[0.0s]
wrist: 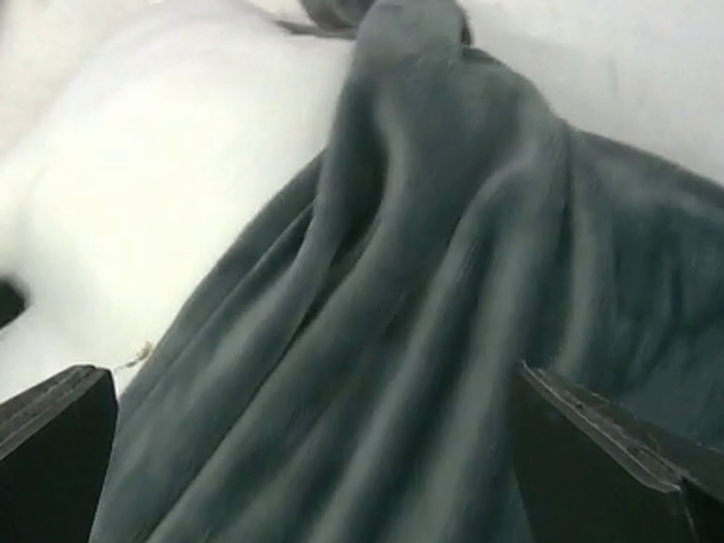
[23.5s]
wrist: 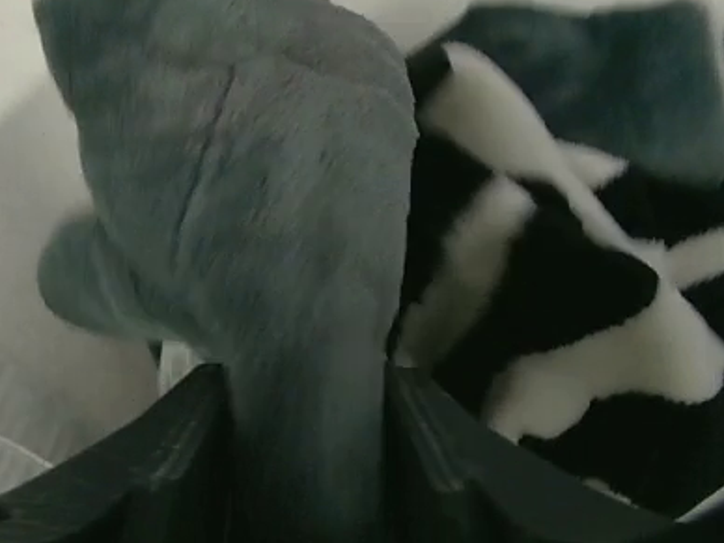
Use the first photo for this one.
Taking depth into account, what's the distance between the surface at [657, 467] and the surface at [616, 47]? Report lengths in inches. About 16 inches apart.
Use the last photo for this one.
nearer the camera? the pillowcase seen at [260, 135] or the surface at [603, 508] The surface at [603, 508] is closer to the camera.
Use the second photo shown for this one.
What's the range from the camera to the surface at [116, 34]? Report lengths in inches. It's 5 inches away.
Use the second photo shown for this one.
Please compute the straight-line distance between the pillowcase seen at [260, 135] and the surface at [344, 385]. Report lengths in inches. About 2 inches.
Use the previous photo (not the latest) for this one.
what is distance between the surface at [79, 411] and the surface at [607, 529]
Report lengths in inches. roughly 3 inches
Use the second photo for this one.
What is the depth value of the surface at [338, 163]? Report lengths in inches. Around 5 inches.
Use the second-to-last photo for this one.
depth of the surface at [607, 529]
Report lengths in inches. Approximately 4 inches.
